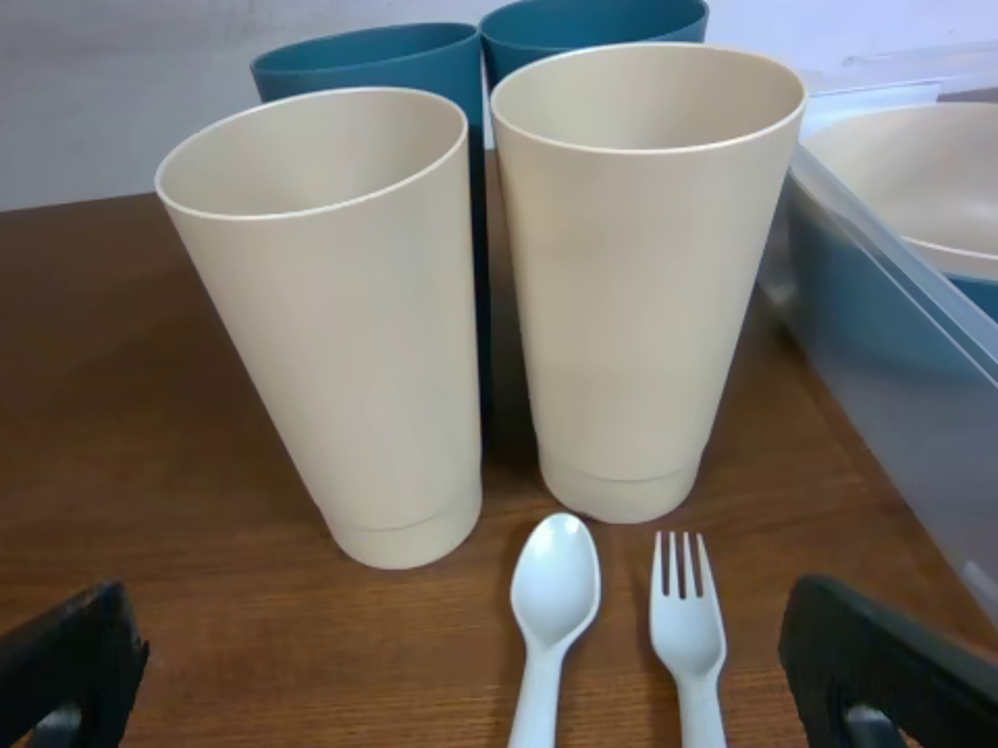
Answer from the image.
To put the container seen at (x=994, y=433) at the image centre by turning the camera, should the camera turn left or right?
right
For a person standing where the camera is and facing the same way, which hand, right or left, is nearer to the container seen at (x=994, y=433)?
right
